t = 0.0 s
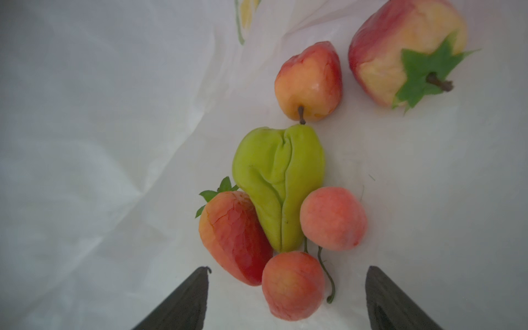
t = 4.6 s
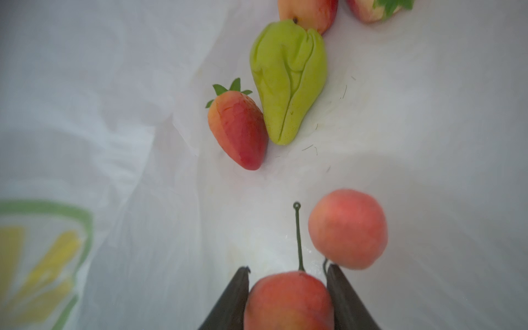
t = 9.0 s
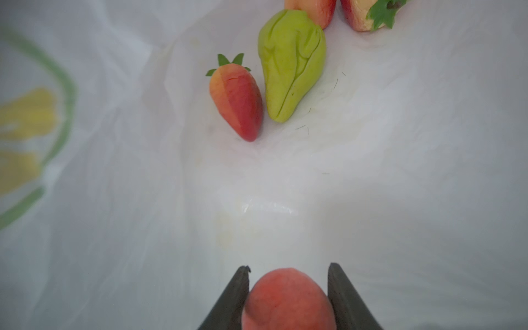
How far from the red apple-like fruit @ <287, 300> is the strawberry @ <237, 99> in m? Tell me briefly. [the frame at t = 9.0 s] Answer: Estimated: 0.15 m.
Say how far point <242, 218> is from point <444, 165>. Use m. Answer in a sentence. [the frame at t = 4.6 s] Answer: I'd say 0.16 m.
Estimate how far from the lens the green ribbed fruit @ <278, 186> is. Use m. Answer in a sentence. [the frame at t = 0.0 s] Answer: Its depth is about 0.12 m.
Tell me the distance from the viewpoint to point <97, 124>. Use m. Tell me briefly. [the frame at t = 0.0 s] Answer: About 0.38 m.
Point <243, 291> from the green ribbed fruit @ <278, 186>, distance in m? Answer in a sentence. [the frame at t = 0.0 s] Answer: It's about 0.11 m.
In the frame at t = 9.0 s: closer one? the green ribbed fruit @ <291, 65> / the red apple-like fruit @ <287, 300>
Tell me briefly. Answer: the red apple-like fruit
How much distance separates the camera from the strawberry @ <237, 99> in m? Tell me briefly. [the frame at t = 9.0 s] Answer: Looks like 0.17 m.
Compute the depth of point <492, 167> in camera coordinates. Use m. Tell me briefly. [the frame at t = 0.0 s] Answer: Around 0.09 m.
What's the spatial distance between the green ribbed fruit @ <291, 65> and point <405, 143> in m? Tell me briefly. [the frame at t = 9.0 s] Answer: Approximately 0.12 m.
